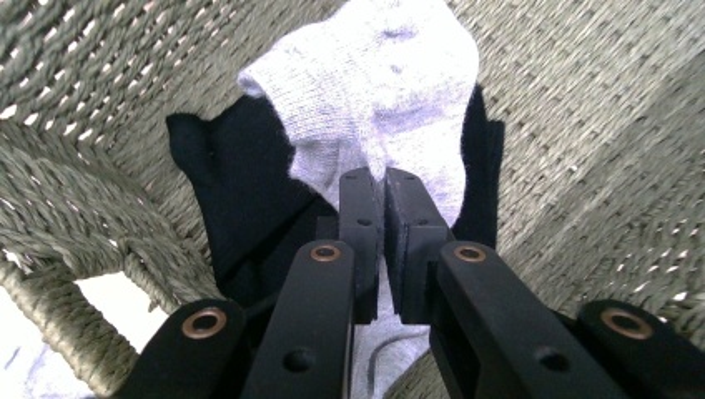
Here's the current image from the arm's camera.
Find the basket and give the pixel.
(582, 125)
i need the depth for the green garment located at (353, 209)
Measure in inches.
Not found
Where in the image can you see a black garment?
(241, 192)
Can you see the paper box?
No
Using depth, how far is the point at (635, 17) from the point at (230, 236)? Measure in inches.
10 in
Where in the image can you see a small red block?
Not in frame
